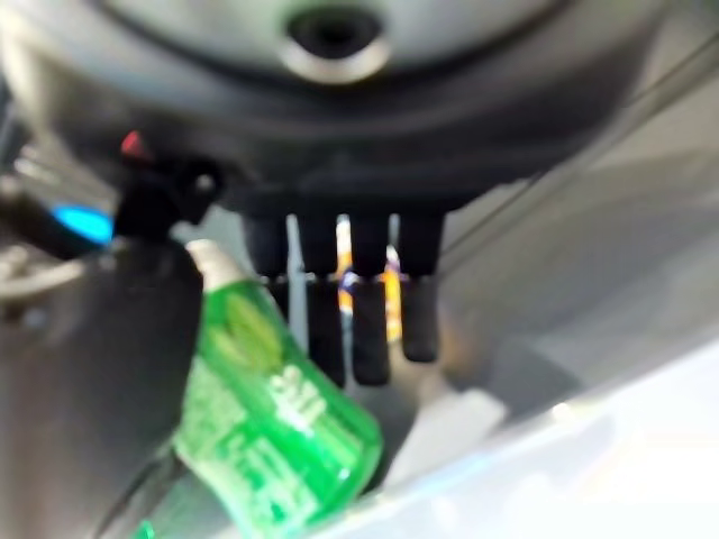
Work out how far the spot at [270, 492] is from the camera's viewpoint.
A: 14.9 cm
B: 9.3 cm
B: 9.3 cm
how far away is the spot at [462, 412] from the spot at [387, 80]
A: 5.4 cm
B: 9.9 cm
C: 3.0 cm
B: 9.9 cm
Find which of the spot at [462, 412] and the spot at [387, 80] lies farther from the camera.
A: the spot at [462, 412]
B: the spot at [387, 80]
A: the spot at [462, 412]
